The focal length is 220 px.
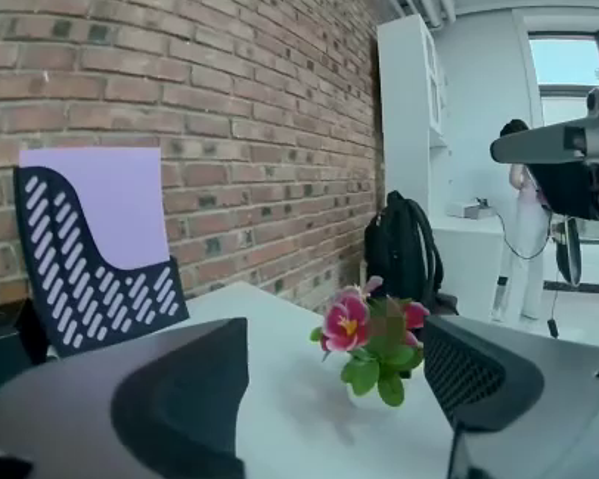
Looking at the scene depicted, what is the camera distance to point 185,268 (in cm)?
50.8

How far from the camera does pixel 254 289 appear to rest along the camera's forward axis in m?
0.559

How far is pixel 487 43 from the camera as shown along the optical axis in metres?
1.102

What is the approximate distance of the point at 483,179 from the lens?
1.498 meters

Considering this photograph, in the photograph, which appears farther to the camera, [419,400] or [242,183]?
[242,183]

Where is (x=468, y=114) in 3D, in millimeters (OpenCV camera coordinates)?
(1493, -1119, 1434)

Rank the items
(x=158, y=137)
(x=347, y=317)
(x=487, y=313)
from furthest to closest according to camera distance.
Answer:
(x=487, y=313), (x=158, y=137), (x=347, y=317)

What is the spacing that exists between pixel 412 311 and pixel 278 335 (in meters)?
0.257

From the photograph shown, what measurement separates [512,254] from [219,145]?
1718mm

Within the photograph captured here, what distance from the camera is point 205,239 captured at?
0.536 meters

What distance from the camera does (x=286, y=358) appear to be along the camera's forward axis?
331 millimetres

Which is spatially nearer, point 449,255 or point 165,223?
point 165,223

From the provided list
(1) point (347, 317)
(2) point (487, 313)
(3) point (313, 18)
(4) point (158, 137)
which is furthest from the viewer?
(2) point (487, 313)

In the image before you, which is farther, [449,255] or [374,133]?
[374,133]

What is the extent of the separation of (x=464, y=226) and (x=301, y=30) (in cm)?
115.9

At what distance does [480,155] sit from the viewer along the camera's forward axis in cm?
146.4

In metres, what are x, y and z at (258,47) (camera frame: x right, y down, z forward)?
(-0.145, -0.549, 0.517)

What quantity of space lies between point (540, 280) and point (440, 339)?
1.826m

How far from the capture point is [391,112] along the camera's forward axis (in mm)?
955

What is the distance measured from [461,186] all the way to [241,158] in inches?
77.03

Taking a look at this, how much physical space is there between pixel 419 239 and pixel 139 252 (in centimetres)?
80.4

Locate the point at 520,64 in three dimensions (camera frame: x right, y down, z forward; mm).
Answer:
(1898, -1536, 983)

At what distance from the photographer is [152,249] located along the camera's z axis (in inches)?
14.99
